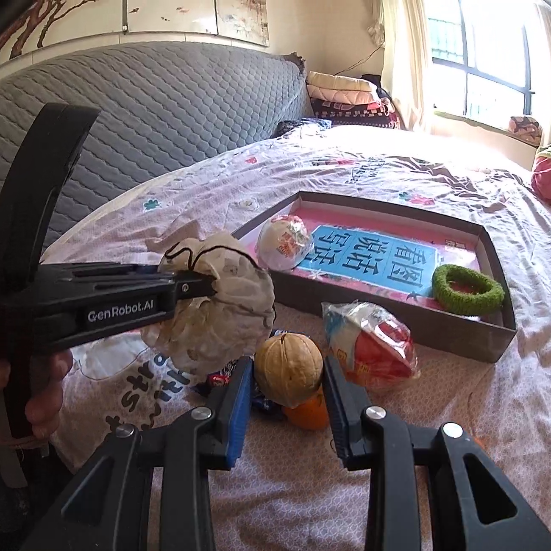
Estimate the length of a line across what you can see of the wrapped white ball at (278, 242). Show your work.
Actual size ≈ 5.8 cm
Edges: (257, 242), (312, 242)
Size in pixels = 312 - 257 = 55 px
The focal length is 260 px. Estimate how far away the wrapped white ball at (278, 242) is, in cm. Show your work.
Depth = focal length · actual size / size in pixels = 260 · 5.8 / 55 = 27.4 cm
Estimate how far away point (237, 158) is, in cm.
70.7
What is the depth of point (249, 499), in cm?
11.6
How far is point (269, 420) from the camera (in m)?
0.160
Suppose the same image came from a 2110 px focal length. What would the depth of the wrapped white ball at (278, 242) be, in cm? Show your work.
Depth = focal length · actual size / size in pixels = 2110 · 5.8 / 55 = 222.5 cm
